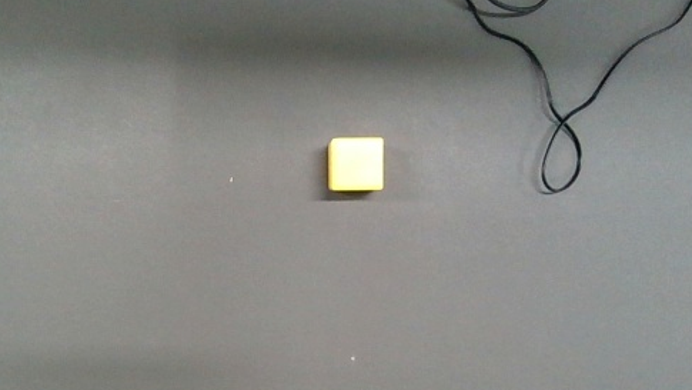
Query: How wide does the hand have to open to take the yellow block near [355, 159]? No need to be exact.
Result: About 2 inches, judging by the image.
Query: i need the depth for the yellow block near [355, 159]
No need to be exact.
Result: About 21 inches from the camera.
